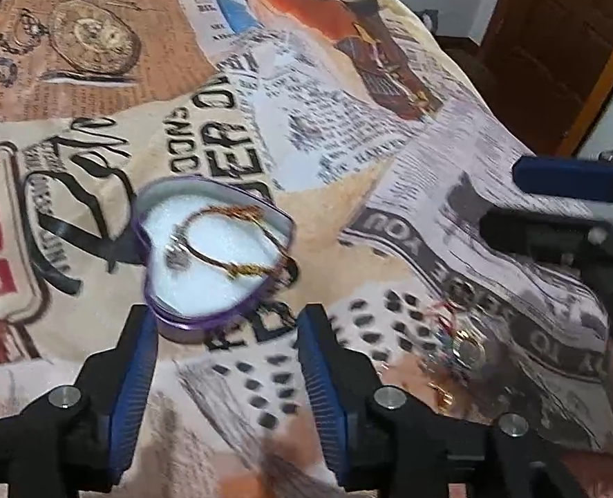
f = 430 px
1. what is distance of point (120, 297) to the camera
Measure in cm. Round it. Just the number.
24
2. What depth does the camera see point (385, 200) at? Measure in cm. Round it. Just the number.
29
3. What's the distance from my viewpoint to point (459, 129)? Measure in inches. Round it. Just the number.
16
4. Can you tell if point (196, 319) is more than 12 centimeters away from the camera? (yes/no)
yes
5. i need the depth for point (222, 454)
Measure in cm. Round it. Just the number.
19
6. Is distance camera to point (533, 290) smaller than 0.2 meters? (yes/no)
no
